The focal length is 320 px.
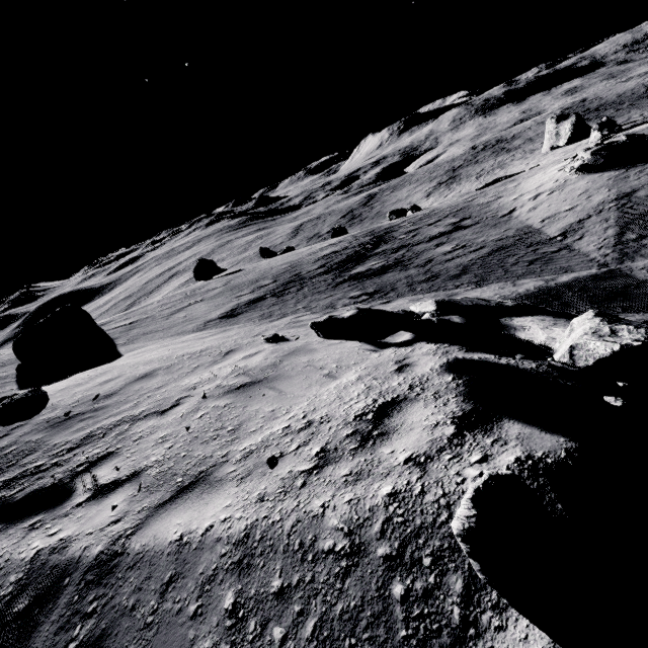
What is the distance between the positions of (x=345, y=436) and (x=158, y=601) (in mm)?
1889

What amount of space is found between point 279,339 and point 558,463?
6.99m

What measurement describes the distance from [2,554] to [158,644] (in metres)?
2.37

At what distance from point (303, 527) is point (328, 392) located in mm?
2750

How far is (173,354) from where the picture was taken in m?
9.50

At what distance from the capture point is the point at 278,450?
3.52 metres

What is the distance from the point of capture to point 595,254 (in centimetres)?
1164

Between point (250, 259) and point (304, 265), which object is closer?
point (304, 265)

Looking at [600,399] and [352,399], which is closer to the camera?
[600,399]

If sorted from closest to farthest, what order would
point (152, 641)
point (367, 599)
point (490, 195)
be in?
point (367, 599) → point (152, 641) → point (490, 195)

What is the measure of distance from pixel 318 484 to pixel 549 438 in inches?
68.0

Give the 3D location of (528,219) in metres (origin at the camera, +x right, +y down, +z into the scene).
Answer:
(10.27, -5.28, 16.31)

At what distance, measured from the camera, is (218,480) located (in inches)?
130

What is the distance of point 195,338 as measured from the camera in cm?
1188

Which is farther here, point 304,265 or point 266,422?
point 304,265

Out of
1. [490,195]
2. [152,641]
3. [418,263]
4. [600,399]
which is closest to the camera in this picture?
[152,641]

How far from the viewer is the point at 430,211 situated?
2544 centimetres

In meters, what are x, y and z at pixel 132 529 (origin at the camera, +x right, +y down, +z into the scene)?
(-1.74, 1.86, 2.94)

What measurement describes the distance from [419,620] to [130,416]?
235 inches

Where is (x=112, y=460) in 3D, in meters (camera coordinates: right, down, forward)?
(-2.92, 1.88, 4.48)

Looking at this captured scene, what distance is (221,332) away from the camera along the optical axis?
12.1 m

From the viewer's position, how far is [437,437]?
8.71 ft

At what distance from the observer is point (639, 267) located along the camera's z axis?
1020 cm
